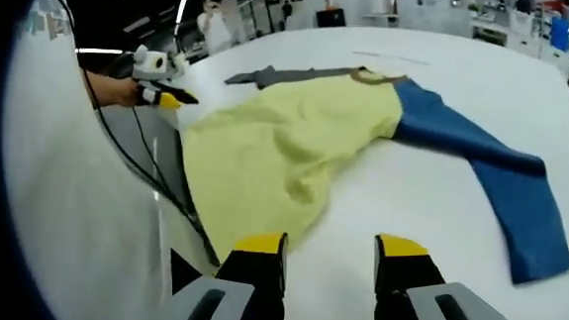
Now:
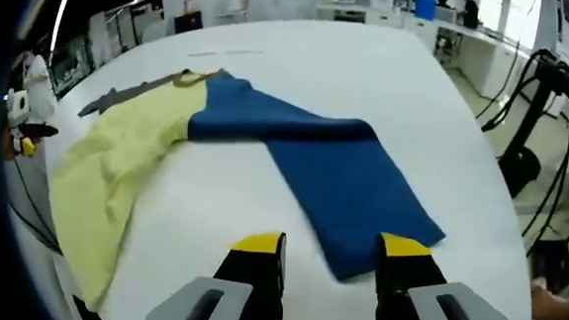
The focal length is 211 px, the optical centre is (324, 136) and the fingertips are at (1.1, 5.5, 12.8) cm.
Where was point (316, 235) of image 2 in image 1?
[507, 249]
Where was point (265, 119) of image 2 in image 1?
[468, 138]
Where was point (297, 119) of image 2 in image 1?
[492, 144]
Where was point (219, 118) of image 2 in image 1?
[423, 126]
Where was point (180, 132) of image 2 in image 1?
[387, 130]
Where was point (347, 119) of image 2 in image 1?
[529, 155]
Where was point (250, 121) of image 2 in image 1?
[455, 136]
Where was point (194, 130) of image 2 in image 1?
[401, 131]
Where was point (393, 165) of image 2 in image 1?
[554, 203]
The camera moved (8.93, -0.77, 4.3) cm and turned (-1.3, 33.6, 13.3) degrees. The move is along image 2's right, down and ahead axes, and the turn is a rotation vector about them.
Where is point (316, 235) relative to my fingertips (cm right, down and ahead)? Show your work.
In image 1: (507, 249)
Lens distortion: too large to triangulate
Estimated depth ≈ 13.7 cm
Right of the camera ≈ -0.6 cm
Down from the camera ≈ 6.9 cm
Offset = (right, down, depth) - fingertips = (-0.6, 6.9, 13.7) - (1.1, 5.5, 12.8) = (-1.7, 1.4, 0.9) cm
If I closed now, would that point be between the fingertips? maybe
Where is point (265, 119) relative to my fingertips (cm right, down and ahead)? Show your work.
In image 1: (468, 138)
Lens distortion: too large to triangulate
Estimated depth ≈ 22.3 cm
Right of the camera ≈ -6.4 cm
Down from the camera ≈ -1.9 cm
Offset = (right, down, depth) - fingertips = (-6.4, -1.9, 22.3) - (1.1, 5.5, 12.8) = (-7.5, -7.4, 9.5) cm
If I closed now, would that point be between the fingertips? no
